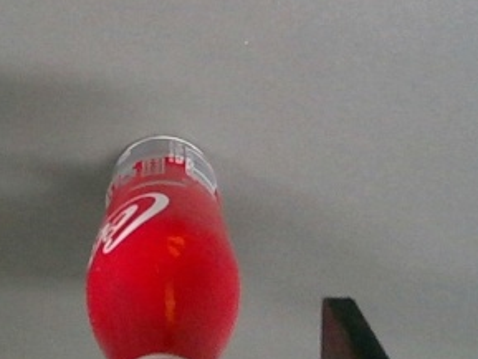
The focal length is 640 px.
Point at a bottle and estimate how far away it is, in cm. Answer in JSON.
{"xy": [162, 331], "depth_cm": 16.4}
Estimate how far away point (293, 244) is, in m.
0.328
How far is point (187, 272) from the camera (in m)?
0.188
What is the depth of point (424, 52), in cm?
31.1
